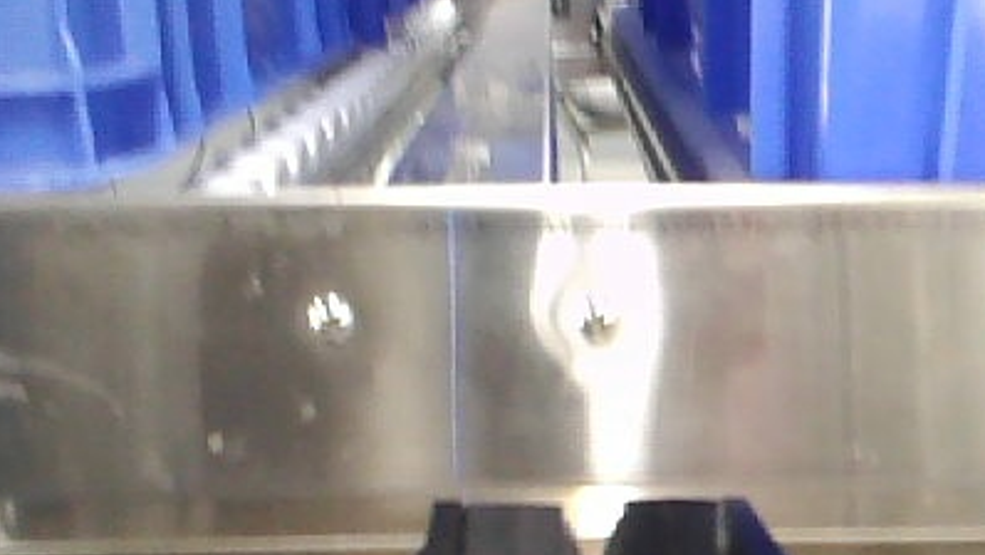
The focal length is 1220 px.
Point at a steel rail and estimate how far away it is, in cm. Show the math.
Location: (909, 365)
Endpoints: (580, 186), (586, 538)
Size in the image = √((586 − 580)² + (538 − 186)²) = 352 px
Real size ≈ 7.2 cm
Distance = focal length × real size / size in the image = 1220 × 7.2 / 352 = 25.0 cm
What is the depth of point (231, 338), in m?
0.259
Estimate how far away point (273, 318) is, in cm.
25.9
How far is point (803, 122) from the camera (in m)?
0.282
